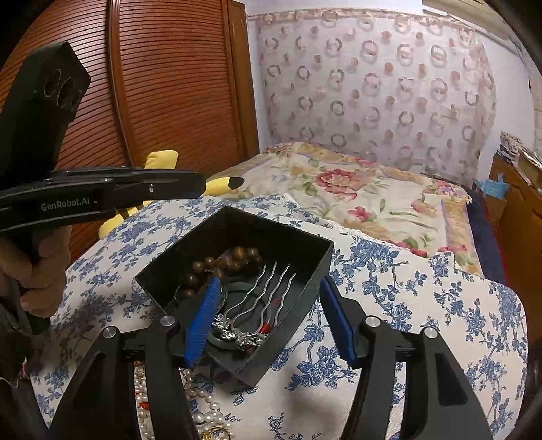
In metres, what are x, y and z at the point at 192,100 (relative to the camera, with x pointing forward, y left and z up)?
(0.884, 0.393, 0.609)

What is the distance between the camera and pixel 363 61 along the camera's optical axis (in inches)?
50.65

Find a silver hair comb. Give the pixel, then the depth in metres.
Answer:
[247, 341], 0.141 metres

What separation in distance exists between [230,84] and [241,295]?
1.252 m

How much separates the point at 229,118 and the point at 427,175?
5.790 ft

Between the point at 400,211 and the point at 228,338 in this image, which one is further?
the point at 400,211

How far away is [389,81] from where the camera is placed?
4.199ft

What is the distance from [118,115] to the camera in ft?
1.953

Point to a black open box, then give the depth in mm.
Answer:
(298, 244), 188 mm

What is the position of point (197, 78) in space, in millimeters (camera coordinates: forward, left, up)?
(850, 376, 734)

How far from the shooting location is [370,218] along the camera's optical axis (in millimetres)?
735

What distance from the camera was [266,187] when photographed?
94.3 cm

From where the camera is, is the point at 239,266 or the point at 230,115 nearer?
the point at 239,266

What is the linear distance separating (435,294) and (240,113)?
1330 millimetres

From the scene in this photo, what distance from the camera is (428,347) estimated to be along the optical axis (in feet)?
0.164

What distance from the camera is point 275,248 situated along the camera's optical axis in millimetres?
208

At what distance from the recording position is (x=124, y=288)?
211 millimetres

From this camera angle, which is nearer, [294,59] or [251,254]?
[251,254]

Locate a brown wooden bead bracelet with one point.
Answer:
[224,262]

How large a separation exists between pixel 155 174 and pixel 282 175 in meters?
0.972
